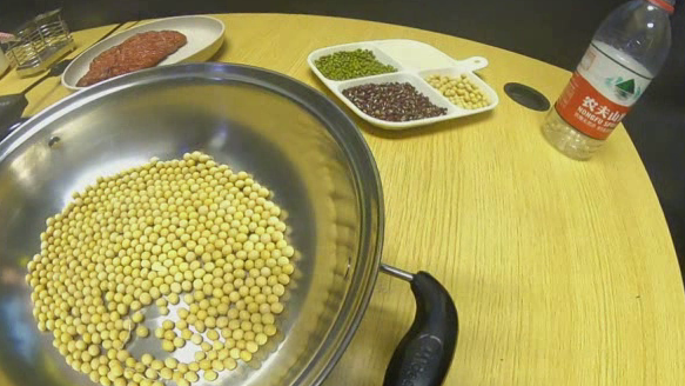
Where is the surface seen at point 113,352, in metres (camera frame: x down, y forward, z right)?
(0.088, 0.154, -0.121)

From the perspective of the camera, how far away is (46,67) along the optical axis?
0.424 meters

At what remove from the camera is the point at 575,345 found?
18.1 cm

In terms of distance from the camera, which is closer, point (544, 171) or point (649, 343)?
point (649, 343)

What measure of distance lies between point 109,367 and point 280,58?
385 mm

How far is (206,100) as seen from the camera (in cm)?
24.6

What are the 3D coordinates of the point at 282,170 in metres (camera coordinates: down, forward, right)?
(-0.016, 0.227, -0.036)

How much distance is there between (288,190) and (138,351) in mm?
134

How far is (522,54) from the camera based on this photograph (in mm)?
500

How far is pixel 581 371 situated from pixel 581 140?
0.752 feet

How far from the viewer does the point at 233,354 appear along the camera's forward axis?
16.2cm

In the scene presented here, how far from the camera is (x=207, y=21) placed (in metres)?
0.442

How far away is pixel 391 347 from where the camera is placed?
0.590 ft

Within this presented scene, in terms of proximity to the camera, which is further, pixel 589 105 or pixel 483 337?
pixel 589 105

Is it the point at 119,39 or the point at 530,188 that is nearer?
the point at 530,188

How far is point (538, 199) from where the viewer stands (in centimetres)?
26.8

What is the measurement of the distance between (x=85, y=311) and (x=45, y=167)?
13.2 cm
